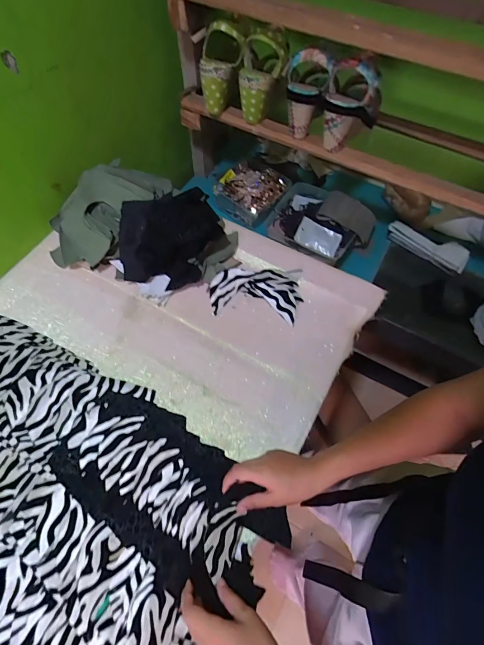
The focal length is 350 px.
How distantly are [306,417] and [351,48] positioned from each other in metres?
0.58

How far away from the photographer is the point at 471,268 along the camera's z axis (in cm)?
85.5

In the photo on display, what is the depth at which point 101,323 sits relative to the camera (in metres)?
0.62

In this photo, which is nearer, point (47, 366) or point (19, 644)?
point (19, 644)

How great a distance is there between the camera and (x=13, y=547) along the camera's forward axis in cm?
44.0

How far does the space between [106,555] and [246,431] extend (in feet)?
0.78

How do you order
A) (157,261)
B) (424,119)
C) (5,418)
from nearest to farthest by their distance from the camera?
(5,418), (157,261), (424,119)

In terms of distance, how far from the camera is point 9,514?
457 millimetres

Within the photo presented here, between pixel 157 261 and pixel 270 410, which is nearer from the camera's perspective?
pixel 270 410

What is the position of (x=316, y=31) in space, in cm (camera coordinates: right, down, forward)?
(11.7, -45.5, 55.3)

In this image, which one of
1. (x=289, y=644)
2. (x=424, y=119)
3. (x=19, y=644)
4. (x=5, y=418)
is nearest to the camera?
(x=19, y=644)

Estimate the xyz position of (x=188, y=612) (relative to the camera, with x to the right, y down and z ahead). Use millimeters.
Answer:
(-56, 302, 369)

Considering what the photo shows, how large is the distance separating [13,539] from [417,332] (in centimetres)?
77.3

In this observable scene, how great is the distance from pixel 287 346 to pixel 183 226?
27.9cm

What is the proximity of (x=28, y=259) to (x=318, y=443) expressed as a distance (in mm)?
1000

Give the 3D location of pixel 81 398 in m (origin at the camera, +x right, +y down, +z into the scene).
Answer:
(-0.247, 0.116, 0.543)

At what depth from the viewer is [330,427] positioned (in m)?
1.23

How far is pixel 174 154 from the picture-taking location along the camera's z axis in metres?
0.96

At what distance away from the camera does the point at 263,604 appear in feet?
3.86

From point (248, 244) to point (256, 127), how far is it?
0.799ft

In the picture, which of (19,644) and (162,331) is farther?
(162,331)

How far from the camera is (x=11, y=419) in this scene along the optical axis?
51.7 cm

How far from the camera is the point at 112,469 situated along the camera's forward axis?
0.49m
